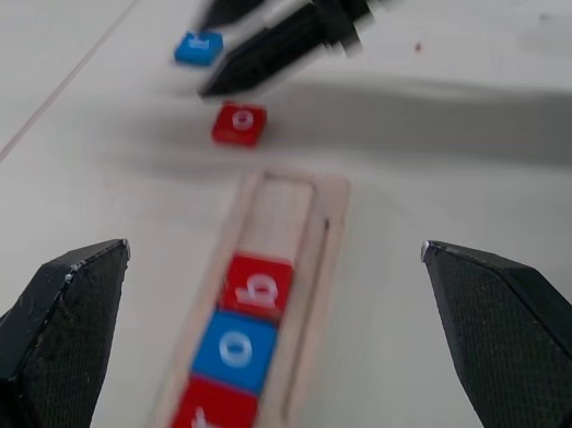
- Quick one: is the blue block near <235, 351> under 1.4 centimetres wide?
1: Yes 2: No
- 2
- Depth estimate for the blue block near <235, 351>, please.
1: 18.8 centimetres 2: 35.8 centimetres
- 1
